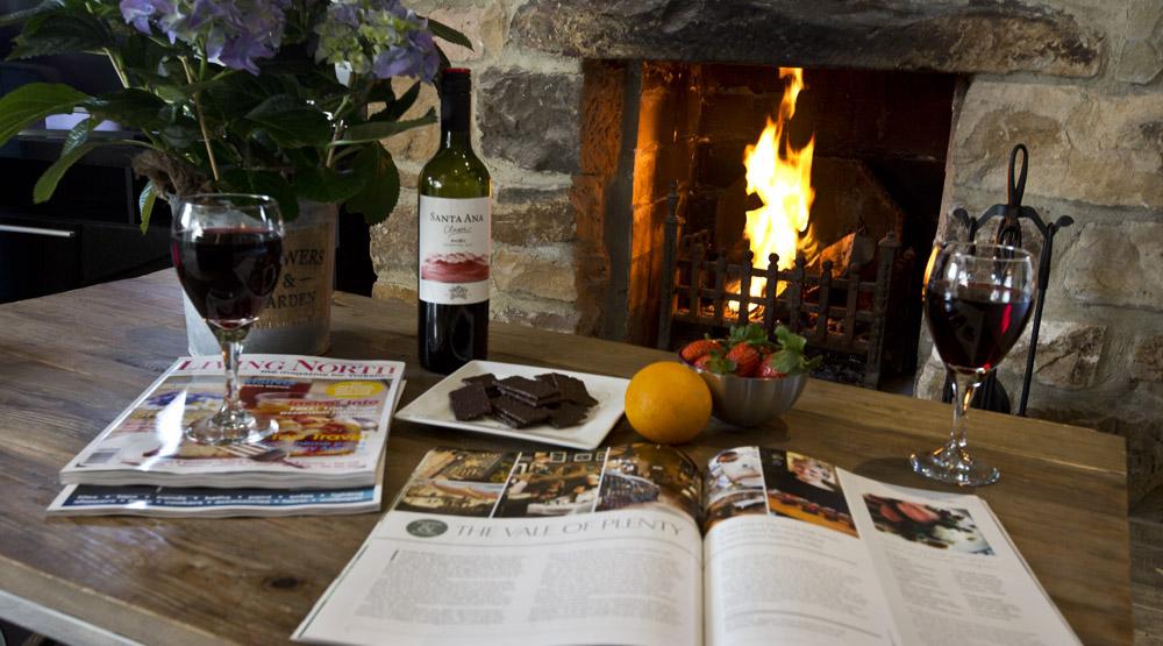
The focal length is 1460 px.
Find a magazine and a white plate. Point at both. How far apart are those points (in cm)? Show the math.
Magazine: pixel (272, 392), depth ≈ 132.7 cm
White plate: pixel (537, 433), depth ≈ 126.9 cm
Difference in the image plane ≈ 24.5 cm
Depth difference = 132.7 − 126.9 = 5.8 cm
Total distance = √(difference in the image plane² + depth difference²) = √(24.5² + 5.8²) = 25.2 cm
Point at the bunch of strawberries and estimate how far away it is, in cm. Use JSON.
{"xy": [750, 354], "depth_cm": 132.1}
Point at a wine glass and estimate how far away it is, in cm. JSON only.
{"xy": [228, 289], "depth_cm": 122.8}
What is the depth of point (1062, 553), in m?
1.136
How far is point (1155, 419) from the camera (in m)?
1.930
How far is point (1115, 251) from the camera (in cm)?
189.0
